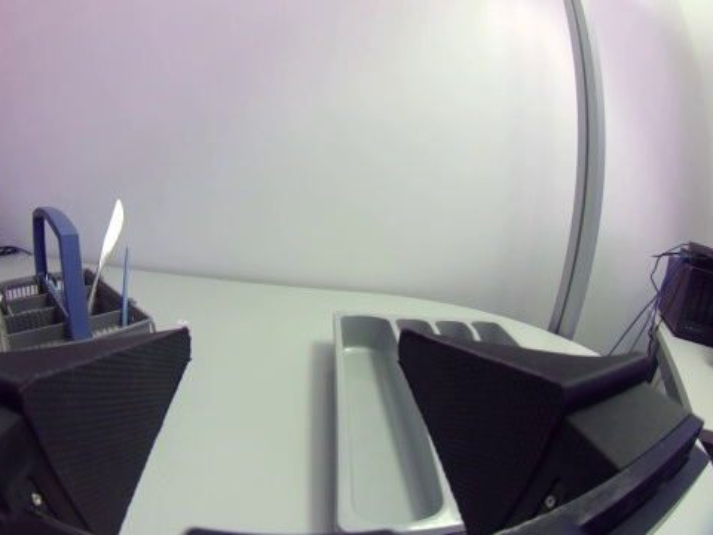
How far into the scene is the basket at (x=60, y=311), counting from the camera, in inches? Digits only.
9.6
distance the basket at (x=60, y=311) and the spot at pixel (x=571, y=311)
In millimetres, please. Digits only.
873
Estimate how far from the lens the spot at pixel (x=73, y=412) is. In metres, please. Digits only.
0.037
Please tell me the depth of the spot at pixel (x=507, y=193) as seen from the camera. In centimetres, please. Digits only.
80.8
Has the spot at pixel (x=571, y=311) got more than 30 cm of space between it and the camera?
yes
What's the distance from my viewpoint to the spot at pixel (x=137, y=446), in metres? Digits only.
0.056
